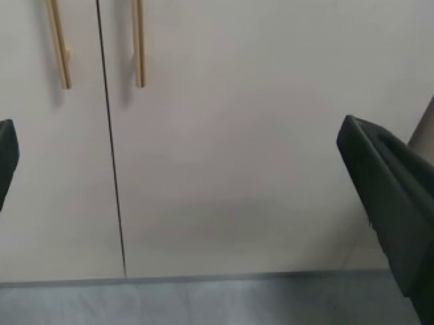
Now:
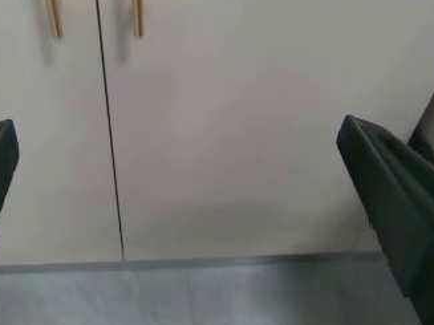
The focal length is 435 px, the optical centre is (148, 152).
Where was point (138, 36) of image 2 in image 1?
[140, 86]
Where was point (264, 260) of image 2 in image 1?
[260, 276]
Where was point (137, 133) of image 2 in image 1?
[139, 165]
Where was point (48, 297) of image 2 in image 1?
[54, 311]
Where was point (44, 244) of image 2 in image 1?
[51, 263]
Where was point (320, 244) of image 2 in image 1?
[312, 263]
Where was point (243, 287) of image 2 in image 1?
[239, 301]
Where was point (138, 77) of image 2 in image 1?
[140, 117]
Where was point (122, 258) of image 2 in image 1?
[124, 275]
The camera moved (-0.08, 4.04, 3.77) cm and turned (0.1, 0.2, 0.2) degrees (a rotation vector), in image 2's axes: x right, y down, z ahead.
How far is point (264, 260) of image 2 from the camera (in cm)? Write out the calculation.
Match in image 1: (260, 276)
Lens distortion: small
With the camera's turn undone = (260, 276) rotated by (-0.1, -0.2, -0.2) degrees = (259, 276)
Disparity in y = 276 − 260 = 16 px
Pixels from centre = 276 − 152 = 124 px
Depth = (focal length × move down − pixels from centre × move ahead) ÷ disparity = (435 × 4.04 − 124 × 3.77) ÷ 16 = (1757.4 − 467.48) ÷ 16 = 1289.92 ÷ 16 = 80.6 cm
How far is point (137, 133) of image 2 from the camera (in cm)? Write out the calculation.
Match in image 1: (139, 165)
Lens distortion: small
With the camera's turn undone = (139, 165) rotated by (-0.1, -0.2, -0.2) degrees = (138, 166)
Disparity in y = 166 − 133 = 33 px
Pixels from centre = 166 − 152 = 14 px
Depth = (focal length × move down − pixels from centre × move ahead) ÷ disparity = (435 × 4.04 − 14 × 3.77) ÷ 33 = (1757.4 − 52.78) ÷ 33 = 1704.62 ÷ 33 = 51.7 cm
